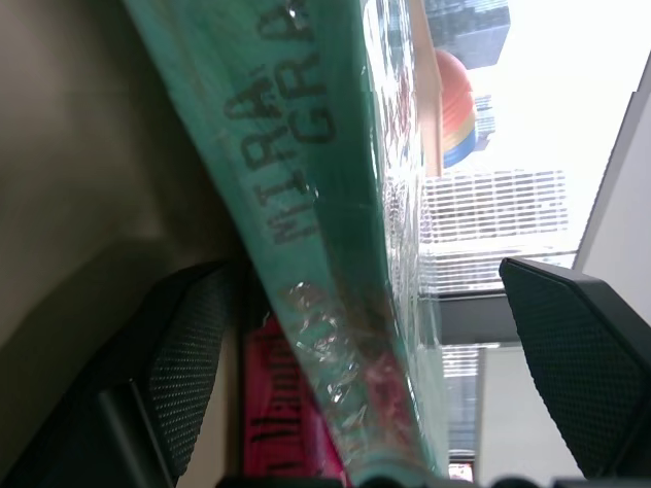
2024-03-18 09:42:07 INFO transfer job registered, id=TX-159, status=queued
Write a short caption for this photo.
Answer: A plastic-wrapped green item stands upright between two black gripper fingers.
how far away is pixel <527, 306> from the camera in this shot
Use centimeters.
Answer: 9.6
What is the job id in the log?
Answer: TX-159
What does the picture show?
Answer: A close-up of a green, book-like item in shiny clear wrapping with a red item beside it, between black gripper fingers, with bright windows and buildings behind.
